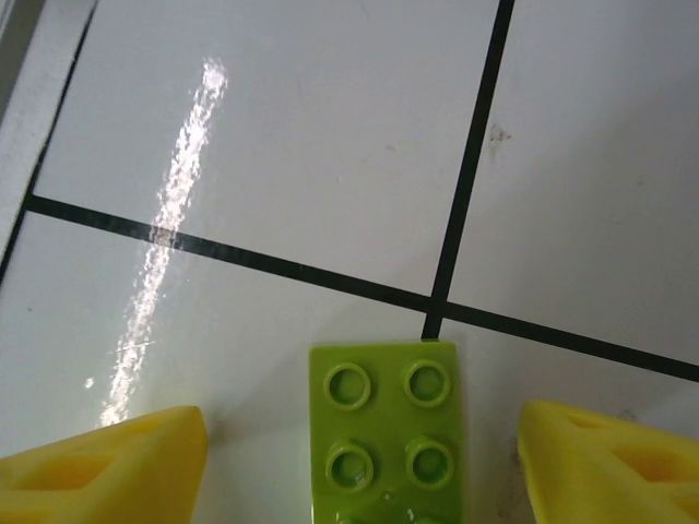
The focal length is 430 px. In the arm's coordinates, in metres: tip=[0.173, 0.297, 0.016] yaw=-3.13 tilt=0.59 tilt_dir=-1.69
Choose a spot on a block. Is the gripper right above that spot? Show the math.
Block: pixel (387, 433)
Where the gripper would land: (358, 425)
Error right in the picture: about 0.005 m
Error up in the picture: about -0.001 m
Picture right, in the arm's axes = (cos(yaw), sin(yaw)) = (cos(-3.13), sin(-3.13)) = (-1.000, -0.012)
Picture up, in the arm's axes = (-sin(yaw), cos(yaw)) = (0.012, -1.000)
Move = error right * picture right + error up * picture up = 0.005 * (-1.000, -0.012) + (-0.001) * (0.012, -1.000) = (-0.005, 0.001) m
Goal = tip + move = (0.173, 0.297) + (-0.005, 0.001) = (0.168, 0.298) m
Distance to move = sqrt((-0.005)^2 + 0.001^2) = 0.005 m
Lined up (within 0.02 m)? 0.005 < 0.02, so yes
